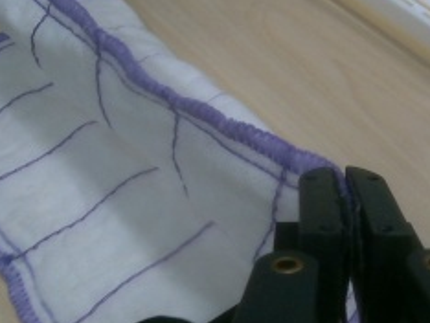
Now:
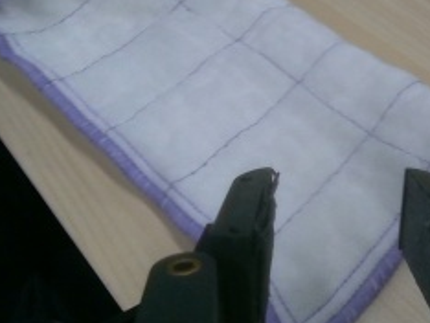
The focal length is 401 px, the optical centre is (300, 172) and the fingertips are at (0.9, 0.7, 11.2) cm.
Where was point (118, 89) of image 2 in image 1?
[31, 206]
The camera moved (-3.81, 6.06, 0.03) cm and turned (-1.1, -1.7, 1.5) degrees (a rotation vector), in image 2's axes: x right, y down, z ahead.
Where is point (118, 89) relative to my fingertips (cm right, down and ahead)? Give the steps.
Same point in image 1: (31, 206)
Lens distortion: small
With the camera's turn undone = (31, 206) rotated by (1.1, 1.7, -1.5) degrees = (49, 204)
Parallax in y = 204 − 89 = 115 px
Pixels from centre = 204 − 172 = 32 px
Depth = (focal length × move down − pixels from centre × move ahead) ÷ parallax = (401 × 6.06 − 32 × 0.03) ÷ 115 = (2430.06 − 0.96) ÷ 115 = 2429.1 ÷ 115 = 21.1 cm
Right of the camera = (x − centre x) × depth ÷ focal length = (118 − 300) × 21.1 ÷ 401 = -9.6 cm
Down from the camera = (y − centre y) × depth ÷ focal length = (89 − 172) × 21.1 ÷ 401 = -4.4 cm
Offset = (right, down, depth) − fingertips = (-9.6, -4.4, 21.1) − (0.9, 0.7, 11.2) = (-10.5, -5.1, 9.9) cm
Between the fingers? no
